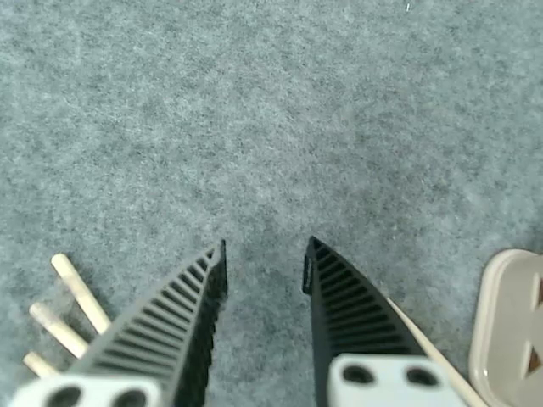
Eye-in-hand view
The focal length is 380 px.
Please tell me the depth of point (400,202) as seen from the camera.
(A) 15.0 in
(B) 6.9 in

B

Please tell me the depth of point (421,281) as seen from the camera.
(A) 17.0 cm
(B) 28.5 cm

A

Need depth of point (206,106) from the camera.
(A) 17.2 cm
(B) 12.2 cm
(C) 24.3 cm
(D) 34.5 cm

A

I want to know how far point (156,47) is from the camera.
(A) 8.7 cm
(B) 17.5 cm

B

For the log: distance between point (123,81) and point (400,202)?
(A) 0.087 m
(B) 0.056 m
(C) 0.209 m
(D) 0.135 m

D

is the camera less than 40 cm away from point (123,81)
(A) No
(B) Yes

B

